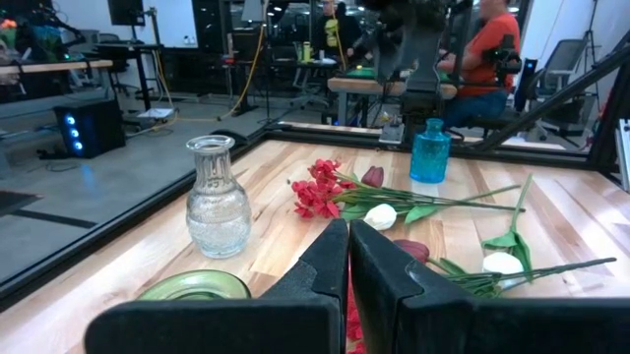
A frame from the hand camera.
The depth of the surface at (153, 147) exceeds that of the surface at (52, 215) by 1.30 m.
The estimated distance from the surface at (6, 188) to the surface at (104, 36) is 2.06 m.
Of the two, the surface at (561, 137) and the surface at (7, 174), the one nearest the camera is the surface at (7, 174).
